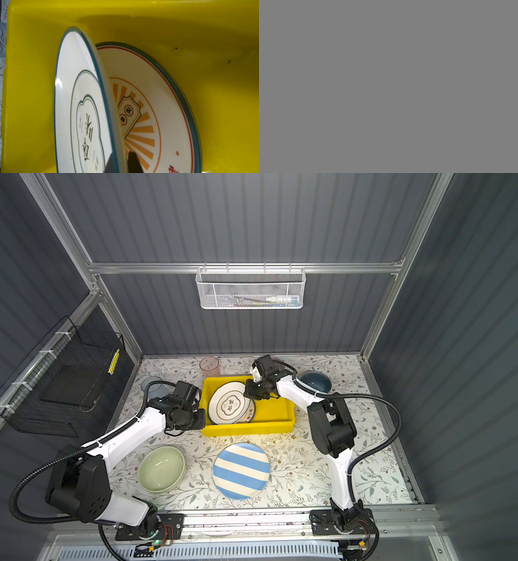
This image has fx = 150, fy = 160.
Operator: What lateral offset do the fingertips have to make up to be aligned with the white emblem plate @ (79, 106)? Report lengths in m. A rough figure will do. Tell me briefly.
Robot: Best guess: 0.05 m to the left.
Operator: How much lateral travel brings the tool tip in line with the yellow plastic bin @ (242, 13)? Report lengths in m. A rough figure will do. Tell me briefly.
Robot: Should be 0.05 m to the right.
Operator: How far are you from the orange sunburst plate @ (161, 130)? Measure from the fingertips. Report lengths in m. A rough figure will do. Answer in a sentence.
Robot: The fingertips are 0.06 m from the orange sunburst plate @ (161, 130).
Operator: How far ahead along the tool axis is the white emblem plate @ (79, 106) from the TCP? Report lengths in m. A rough figure will do. Tell me briefly.
Robot: Looks like 0.07 m.
